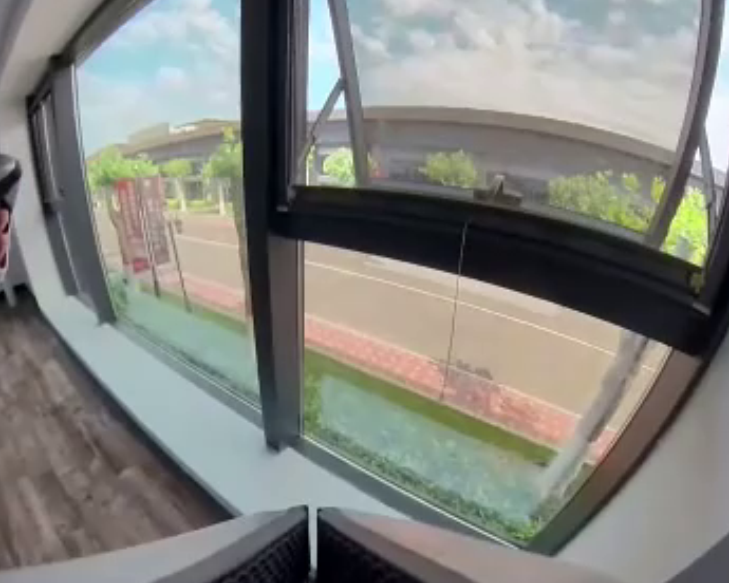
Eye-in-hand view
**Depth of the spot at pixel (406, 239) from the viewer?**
23.9 inches

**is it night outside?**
No, it's daytime.

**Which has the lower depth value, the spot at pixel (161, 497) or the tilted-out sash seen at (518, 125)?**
the tilted-out sash seen at (518, 125)

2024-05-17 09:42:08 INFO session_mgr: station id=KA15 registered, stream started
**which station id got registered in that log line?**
KA15

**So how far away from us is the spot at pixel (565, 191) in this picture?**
20.1 inches

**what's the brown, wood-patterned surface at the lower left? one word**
Floor

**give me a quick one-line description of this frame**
A wide, distorted indoor view through dark-framed windows, one of them propped open, onto a road with a red paved strip, greenery and a long grey structure under a cloudy sky.

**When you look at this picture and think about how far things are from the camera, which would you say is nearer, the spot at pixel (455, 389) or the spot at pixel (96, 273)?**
the spot at pixel (455, 389)

